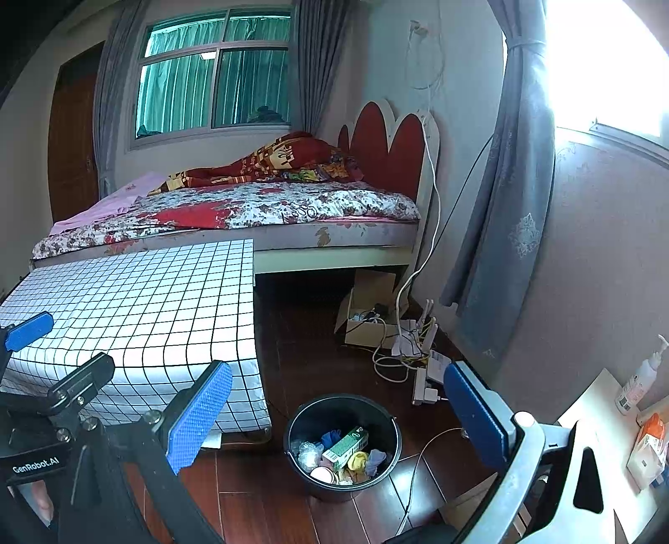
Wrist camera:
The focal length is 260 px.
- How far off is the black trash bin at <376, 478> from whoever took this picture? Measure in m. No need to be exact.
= 0.38
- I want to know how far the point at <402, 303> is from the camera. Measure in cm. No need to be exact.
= 105
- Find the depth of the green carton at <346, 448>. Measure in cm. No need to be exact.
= 52
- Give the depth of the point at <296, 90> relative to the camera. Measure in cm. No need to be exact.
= 170
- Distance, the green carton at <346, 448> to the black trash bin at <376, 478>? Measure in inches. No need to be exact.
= 6
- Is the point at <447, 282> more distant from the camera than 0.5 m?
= yes
